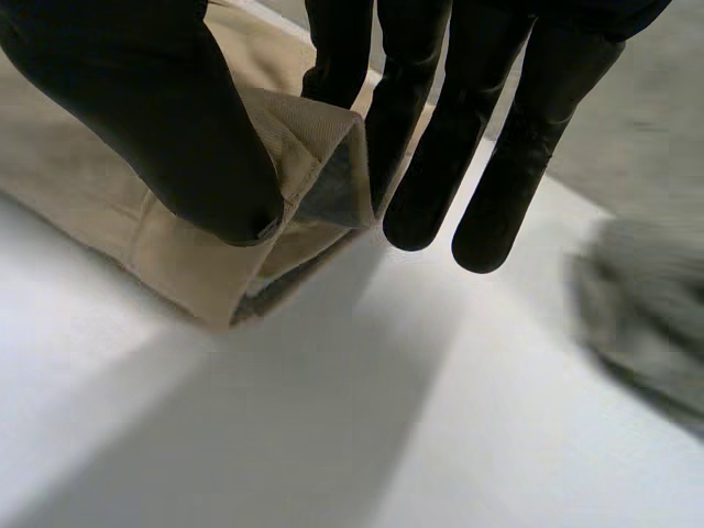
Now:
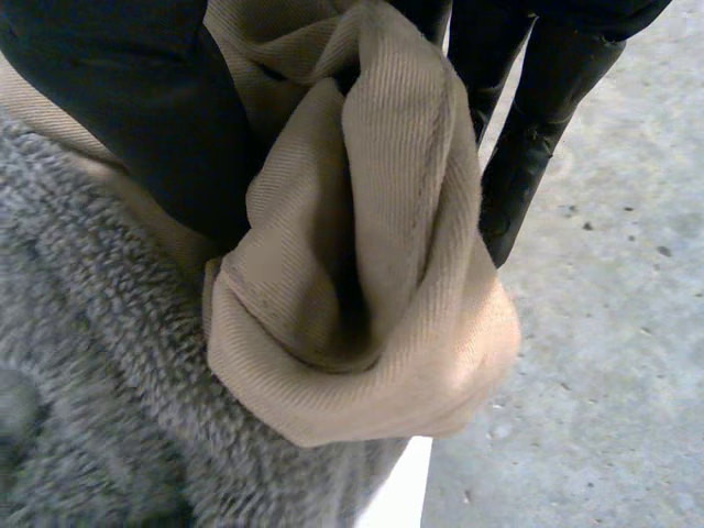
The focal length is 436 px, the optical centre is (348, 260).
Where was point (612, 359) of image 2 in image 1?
out of view
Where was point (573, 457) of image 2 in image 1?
out of view
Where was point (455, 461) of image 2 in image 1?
out of view
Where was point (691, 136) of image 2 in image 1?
out of view
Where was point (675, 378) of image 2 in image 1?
out of view
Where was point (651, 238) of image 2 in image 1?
out of view
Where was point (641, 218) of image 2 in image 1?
out of view
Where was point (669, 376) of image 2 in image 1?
out of view
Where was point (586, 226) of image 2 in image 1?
out of view
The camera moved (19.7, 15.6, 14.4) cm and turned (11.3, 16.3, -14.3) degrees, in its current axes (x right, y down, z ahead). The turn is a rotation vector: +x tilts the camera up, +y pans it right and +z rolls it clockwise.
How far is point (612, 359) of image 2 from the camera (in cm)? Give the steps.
Same point in image 1: out of view, so can't triangulate
Depth by eye ≈ 44.5 cm
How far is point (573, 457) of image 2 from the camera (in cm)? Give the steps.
Same point in image 1: out of view, so can't triangulate
Depth by eye ≈ 46.4 cm
